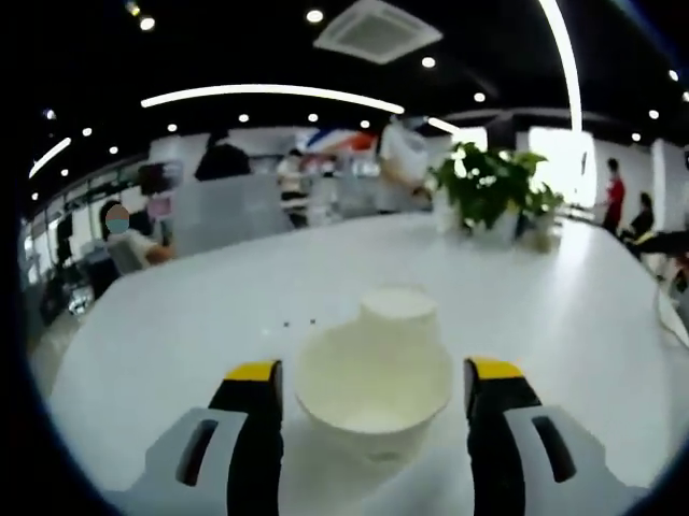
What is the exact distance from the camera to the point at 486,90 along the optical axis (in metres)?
2.858

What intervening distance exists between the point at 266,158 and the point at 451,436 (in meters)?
5.148

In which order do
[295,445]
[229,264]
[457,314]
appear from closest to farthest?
[295,445]
[457,314]
[229,264]

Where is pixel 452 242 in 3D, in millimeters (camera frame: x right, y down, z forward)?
(237, -63, 616)

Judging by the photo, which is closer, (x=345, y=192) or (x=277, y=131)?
(x=345, y=192)

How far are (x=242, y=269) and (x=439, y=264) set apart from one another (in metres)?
0.433

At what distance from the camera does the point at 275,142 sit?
13.585ft

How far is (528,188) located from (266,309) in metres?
0.649

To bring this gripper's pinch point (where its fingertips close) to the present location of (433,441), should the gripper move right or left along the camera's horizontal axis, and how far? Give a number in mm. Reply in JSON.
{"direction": "right", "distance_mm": 48}

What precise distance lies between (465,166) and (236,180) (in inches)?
30.40

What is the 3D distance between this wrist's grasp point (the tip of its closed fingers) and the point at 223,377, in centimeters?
16.1

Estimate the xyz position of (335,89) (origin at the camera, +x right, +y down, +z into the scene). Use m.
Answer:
(-0.604, -3.187, 3.257)

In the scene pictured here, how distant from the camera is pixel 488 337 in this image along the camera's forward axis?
8.85 inches

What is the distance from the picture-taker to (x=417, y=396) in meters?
0.086

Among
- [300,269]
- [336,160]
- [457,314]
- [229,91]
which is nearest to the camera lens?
[457,314]

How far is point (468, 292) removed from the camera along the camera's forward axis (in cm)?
32.9

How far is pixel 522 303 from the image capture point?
0.922 ft

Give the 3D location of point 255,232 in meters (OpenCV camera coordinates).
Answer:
(-0.419, -0.119, 0.775)

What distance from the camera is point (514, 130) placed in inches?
52.64

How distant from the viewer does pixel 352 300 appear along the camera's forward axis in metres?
0.329

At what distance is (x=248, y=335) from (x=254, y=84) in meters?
3.528

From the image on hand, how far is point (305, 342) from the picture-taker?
0.775 feet

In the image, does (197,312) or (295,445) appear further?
(197,312)

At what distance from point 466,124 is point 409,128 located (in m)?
4.771

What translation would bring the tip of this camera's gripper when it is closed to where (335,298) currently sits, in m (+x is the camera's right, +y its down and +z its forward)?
(-0.046, -0.001, 0.212)

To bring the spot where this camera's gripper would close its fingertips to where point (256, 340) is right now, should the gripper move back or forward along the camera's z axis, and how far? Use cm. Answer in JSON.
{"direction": "forward", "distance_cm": 11.1}

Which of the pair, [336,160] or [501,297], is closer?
[501,297]
